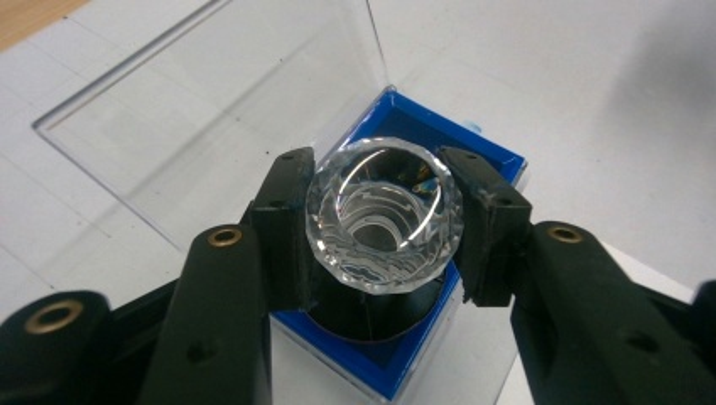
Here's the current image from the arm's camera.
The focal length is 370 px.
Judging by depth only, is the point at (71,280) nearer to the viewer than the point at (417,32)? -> Yep.
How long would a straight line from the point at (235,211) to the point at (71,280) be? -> Roughly 3.0 in.
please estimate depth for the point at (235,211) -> Roughly 7.2 in.
